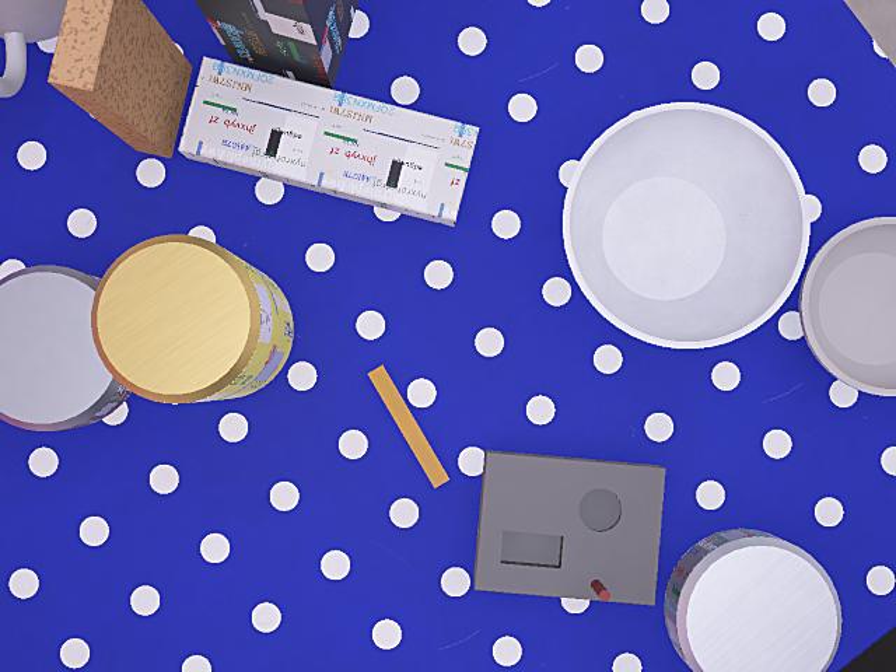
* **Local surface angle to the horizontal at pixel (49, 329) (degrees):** 0
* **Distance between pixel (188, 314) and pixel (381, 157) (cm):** 15
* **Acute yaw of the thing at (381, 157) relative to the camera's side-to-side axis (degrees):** 14
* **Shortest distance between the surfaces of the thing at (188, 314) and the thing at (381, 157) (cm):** 5
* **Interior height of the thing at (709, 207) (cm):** 5
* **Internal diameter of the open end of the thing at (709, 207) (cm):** 12
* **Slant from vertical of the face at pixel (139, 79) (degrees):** 0
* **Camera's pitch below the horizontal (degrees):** 87
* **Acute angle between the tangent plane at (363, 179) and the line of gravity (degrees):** 90
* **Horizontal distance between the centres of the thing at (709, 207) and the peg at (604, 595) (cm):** 19
